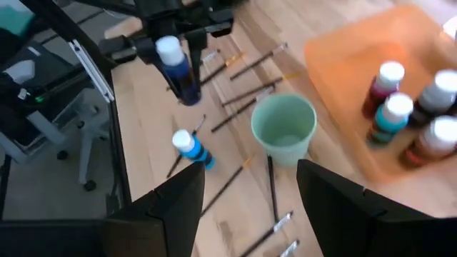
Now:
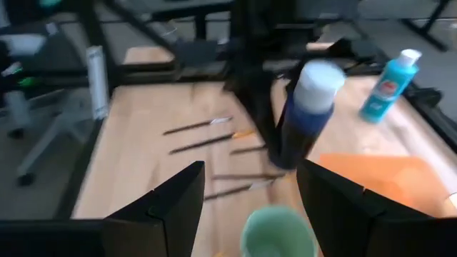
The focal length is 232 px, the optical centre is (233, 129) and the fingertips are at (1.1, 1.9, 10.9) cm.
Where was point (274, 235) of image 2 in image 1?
[288, 125]
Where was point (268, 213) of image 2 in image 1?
[270, 104]
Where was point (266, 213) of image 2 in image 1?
[268, 105]
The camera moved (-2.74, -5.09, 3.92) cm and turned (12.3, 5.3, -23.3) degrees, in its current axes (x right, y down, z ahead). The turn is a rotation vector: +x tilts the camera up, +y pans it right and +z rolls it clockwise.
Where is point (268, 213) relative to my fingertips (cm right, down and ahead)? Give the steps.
Match in image 1: (270, 104)
Lens distortion: small
With the camera's turn undone = (270, 104) rotated by (-12.3, -5.3, 23.3) degrees = (246, 165)
Shift in y = 165 − 213 = -48 px
Pixels from centre = 165 − 129 = 36 px
Depth = (focal length × move down − pixels from centre × move ahead) ÷ shift = (232 × (-5.09) − 36 × 3.92) ÷ (-48) = (-1180.88 − 141.12) ÷ (-48) = -1322 ÷ (-48) = 27.5 cm
Right of the camera = (x − centre x) × depth ÷ focal length = (268 − 233) × 27.5 ÷ 232 = 4.1 cm
Down from the camera = (y − centre y) × depth ÷ focal length = (213 − 129) × 27.5 ÷ 232 = 10.0 cm
From the fingertips = (right, down, depth) − fingertips = (4.1, 10.0, 27.5) − (1.1, 1.9, 10.9) = (3.0, 8.1, 16.6) cm
Would closing now pinch that exact spot? no
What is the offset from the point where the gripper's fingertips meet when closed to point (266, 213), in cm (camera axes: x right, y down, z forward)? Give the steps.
Match in image 1: (268, 105)
Lens distortion: small
With the camera's turn undone = (268, 105) rotated by (-12.3, -5.3, 23.3) degrees = (244, 165)
Shift in y = 165 − 213 = -48 px
Pixels from centre = 165 − 129 = 36 px
Depth = (focal length × move down − pixels from centre × move ahead) ÷ shift = (232 × (-5.09) − 36 × 3.92) ÷ (-48) = (-1180.88 − 141.12) ÷ (-48) = -1322 ÷ (-48) = 27.5 cm
Right of the camera = (x − centre x) × depth ÷ focal length = (266 − 233) × 27.5 ÷ 232 = 3.9 cm
Down from the camera = (y − centre y) × depth ÷ focal length = (213 − 129) × 27.5 ÷ 232 = 10.0 cm
From the fingertips = (right, down, depth) − fingertips = (3.9, 10.0, 27.5) − (1.1, 1.9, 10.9) = (2.8, 8.1, 16.6) cm
Would closing now pinch that exact spot? no
